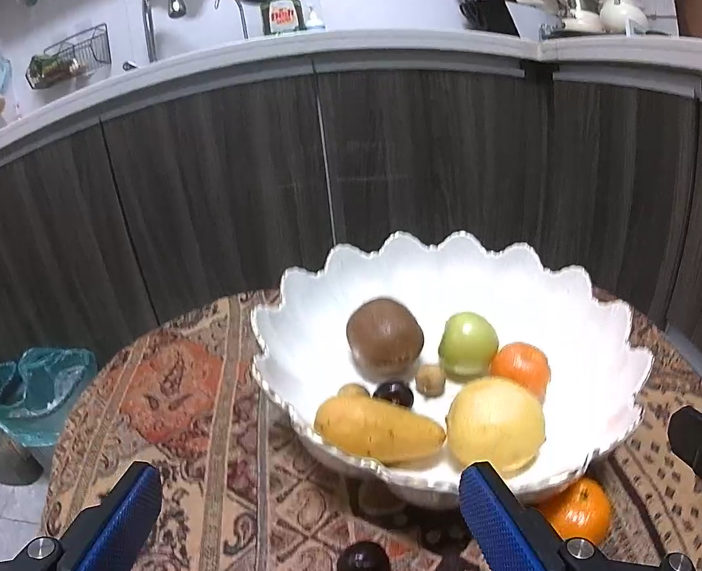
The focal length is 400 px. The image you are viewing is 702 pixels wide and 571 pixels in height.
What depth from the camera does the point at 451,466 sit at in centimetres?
21.8

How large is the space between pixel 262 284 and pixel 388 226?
27.2cm

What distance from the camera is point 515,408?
200 mm

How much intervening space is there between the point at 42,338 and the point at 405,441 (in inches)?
38.10

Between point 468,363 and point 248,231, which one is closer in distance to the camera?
point 468,363

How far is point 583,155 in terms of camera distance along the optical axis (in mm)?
592

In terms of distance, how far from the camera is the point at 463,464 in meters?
0.208

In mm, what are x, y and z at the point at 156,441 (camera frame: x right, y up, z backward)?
(-142, -110, -251)

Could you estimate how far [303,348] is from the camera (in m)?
0.302

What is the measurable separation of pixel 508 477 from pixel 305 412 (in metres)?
0.130

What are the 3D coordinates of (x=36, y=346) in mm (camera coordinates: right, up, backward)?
(-787, -121, -776)

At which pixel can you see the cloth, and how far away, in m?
(362, 570), 0.153 m

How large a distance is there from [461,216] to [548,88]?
32.9 centimetres

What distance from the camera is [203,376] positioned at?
321 mm

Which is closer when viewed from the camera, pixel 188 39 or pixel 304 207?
pixel 304 207

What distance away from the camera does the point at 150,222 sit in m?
0.701

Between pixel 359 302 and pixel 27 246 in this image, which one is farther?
pixel 27 246

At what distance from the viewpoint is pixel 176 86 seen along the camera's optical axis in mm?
598
